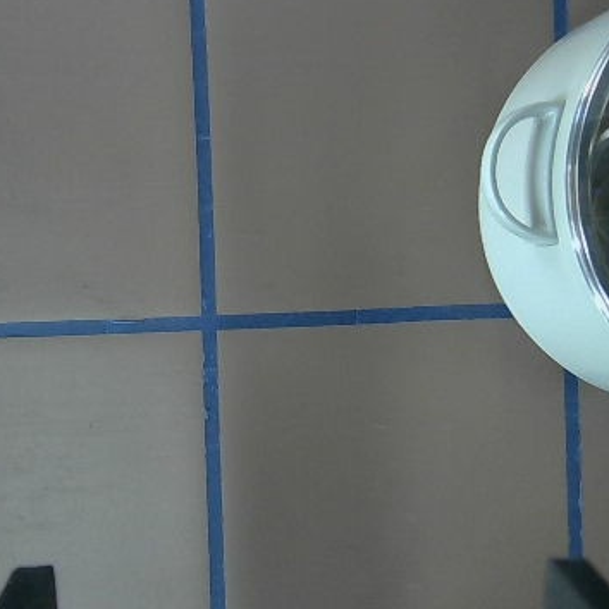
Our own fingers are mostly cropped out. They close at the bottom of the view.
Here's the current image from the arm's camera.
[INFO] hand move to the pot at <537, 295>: right: 15.8 cm, then up: 2.8 cm, then forward: 28.6 cm
